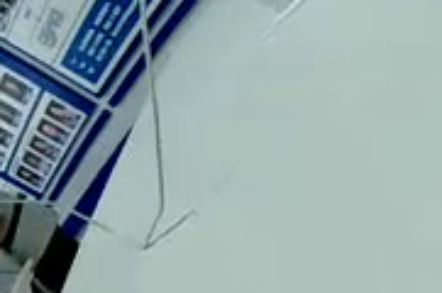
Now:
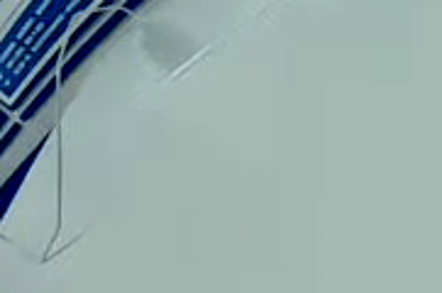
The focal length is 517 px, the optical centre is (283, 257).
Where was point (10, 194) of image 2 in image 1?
[104, 181]
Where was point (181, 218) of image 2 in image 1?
[341, 175]
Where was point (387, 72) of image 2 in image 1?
out of view
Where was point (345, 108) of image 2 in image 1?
out of view
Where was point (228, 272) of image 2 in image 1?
out of view
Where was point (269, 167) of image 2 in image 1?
out of view
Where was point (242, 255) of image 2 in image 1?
out of view
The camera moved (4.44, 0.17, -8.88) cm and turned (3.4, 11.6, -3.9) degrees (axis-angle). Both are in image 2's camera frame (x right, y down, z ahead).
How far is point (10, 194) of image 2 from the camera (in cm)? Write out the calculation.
In image 1: (104, 181)
Lens distortion: too large to triangulate
Depth by eye ~ 309.3 cm
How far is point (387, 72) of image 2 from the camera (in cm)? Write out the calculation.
In image 1: out of view, so can't triangulate
Depth by eye ~ 25.1 cm
